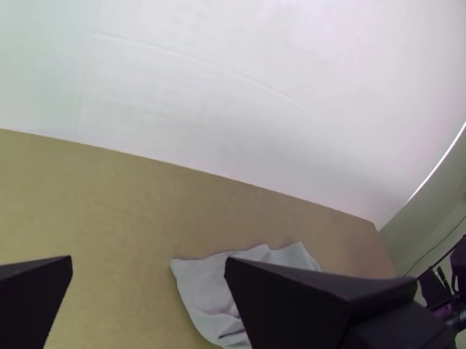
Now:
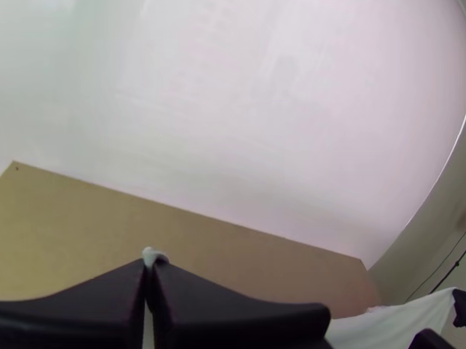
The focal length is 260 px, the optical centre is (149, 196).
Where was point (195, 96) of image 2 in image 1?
[187, 30]
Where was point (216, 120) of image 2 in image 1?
[214, 60]
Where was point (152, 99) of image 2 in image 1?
[133, 36]
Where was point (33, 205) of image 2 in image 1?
[0, 174]
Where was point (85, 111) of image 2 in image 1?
[53, 58]
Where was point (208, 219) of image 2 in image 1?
[208, 176]
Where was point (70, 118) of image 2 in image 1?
[38, 68]
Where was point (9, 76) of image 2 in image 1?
out of view
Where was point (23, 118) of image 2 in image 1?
out of view
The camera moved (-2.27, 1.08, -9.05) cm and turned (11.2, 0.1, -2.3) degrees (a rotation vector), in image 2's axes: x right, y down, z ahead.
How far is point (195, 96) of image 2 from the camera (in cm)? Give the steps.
Match in image 1: (187, 30)
Lens distortion: too large to triangulate
Depth by eye ~ 48.2 cm
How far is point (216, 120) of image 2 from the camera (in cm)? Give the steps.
Match in image 1: (214, 60)
Lens distortion: too large to triangulate
Depth by eye ~ 50.9 cm
